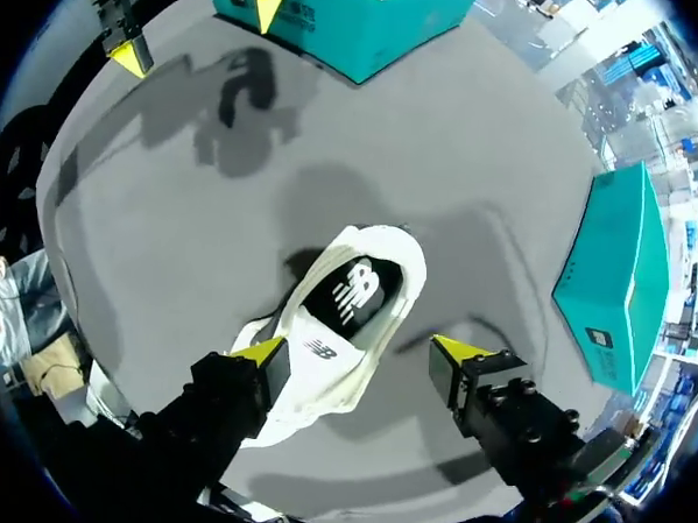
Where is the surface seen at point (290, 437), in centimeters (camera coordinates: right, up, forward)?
(-7.9, -23.3, 26.0)

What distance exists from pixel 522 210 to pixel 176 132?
0.490 metres

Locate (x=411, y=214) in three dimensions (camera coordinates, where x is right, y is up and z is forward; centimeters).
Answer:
(7.0, 5.2, 26.6)

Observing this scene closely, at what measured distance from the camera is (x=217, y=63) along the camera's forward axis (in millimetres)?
241

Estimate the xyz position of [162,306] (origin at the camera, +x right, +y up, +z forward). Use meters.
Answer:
(-0.236, -0.060, 0.244)

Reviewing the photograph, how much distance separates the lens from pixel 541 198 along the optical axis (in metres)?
0.279

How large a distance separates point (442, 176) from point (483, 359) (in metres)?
0.241

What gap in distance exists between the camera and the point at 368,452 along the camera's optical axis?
0.269 m

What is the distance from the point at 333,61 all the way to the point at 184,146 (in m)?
0.221

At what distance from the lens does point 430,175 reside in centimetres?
26.6

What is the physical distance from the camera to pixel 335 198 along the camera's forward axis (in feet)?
0.851

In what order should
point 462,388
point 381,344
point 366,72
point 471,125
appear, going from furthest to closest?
point 471,125
point 366,72
point 381,344
point 462,388

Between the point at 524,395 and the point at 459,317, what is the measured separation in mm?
228

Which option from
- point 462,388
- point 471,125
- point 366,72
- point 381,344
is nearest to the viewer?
point 462,388

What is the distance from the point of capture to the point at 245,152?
0.821 ft

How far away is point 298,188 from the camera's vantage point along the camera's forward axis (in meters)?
0.256

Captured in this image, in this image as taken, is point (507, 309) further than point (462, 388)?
Yes

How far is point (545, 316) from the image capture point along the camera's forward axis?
28.5 cm

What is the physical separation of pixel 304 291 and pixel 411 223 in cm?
15.2

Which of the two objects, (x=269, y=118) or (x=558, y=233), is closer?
(x=269, y=118)

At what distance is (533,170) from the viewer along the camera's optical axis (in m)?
0.277

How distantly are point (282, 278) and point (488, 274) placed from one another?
24.6cm

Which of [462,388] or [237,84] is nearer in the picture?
[462,388]
